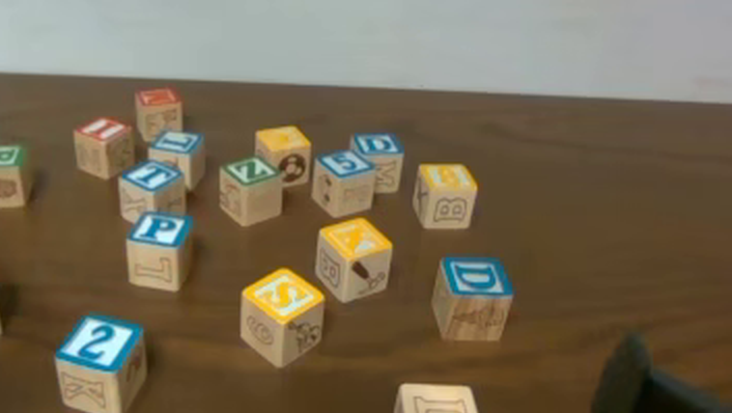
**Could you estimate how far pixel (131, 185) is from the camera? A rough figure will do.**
15 in

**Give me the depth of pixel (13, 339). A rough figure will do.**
12 in

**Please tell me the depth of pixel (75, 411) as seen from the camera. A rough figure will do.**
11 in

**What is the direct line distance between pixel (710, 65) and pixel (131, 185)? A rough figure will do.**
20 in

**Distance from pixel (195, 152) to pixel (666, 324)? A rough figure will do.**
11 in

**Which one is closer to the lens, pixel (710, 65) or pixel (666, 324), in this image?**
pixel (666, 324)

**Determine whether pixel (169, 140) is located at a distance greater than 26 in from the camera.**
no

